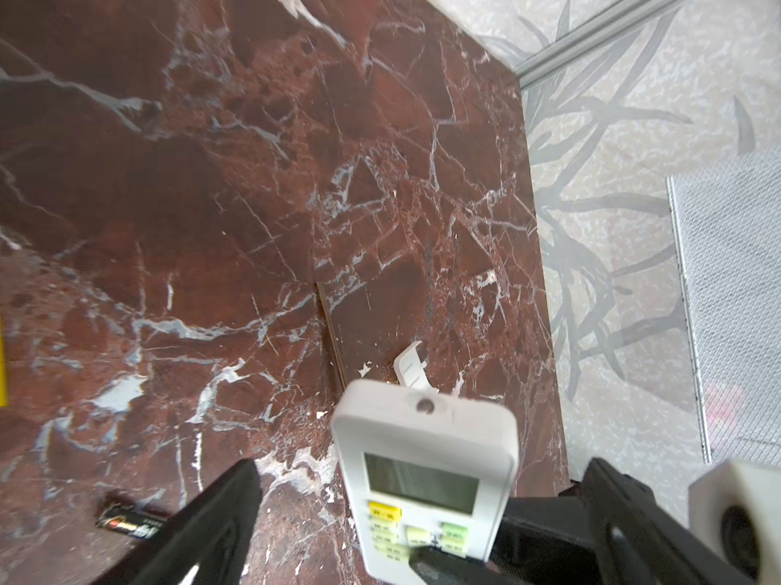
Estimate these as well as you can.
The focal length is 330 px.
For a viewer looking at a mirror reflection of this photo, which item sits on the right-hand side, the slab-shaped white plastic remote control at 426,440 or the black battery at 129,522?
the black battery

If the slab-shaped white plastic remote control at 426,440 is going to bump into the black battery at 129,522 by moving sideways, it has to move which way in the picture, left or right?
left

To bring the camera into contact with one of the black battery at 129,522 or the slab-shaped white plastic remote control at 426,440, which needs less travel?
the slab-shaped white plastic remote control

